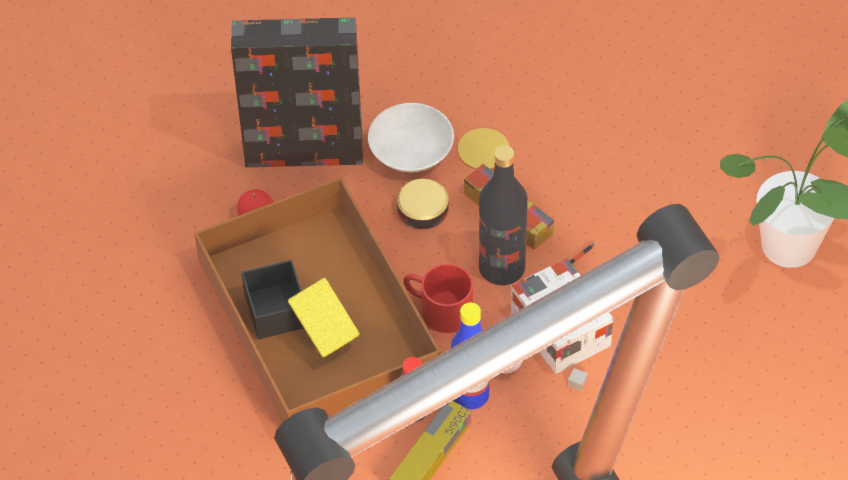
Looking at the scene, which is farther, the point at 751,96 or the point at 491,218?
the point at 751,96

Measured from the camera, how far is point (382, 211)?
4.025 metres

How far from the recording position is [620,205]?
4025mm

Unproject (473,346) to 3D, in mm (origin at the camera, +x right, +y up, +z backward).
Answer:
(63, -136, -3096)

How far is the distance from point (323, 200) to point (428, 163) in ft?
0.657

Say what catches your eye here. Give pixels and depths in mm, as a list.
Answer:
- bin (272, 298): 3918 mm
- bowl (410, 137): 4111 mm

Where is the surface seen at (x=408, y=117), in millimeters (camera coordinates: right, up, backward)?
(-26, 208, -4115)

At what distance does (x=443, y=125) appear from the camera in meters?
4.093

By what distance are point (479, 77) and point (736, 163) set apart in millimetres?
647

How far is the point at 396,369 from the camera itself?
3753 millimetres

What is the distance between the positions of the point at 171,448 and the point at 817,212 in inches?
41.83

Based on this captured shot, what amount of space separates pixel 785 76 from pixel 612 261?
1166 mm

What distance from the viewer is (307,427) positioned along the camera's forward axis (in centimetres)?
307.5

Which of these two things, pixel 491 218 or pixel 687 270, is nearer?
pixel 687 270

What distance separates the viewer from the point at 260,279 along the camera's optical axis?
3.907 m

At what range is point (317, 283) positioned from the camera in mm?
3816

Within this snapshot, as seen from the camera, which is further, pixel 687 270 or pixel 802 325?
pixel 802 325

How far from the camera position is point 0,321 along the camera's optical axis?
153.82 inches
